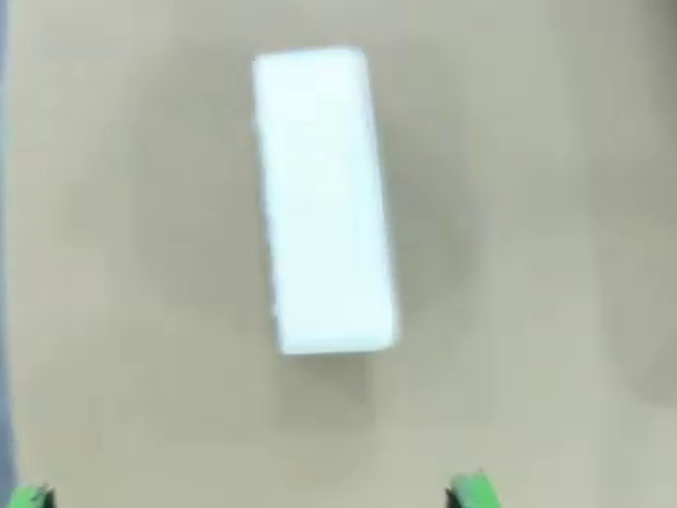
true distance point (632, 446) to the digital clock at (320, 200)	23.7 cm
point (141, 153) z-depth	35.8 cm
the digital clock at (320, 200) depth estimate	29.1 cm
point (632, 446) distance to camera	36.8 cm
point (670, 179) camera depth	39.3 cm
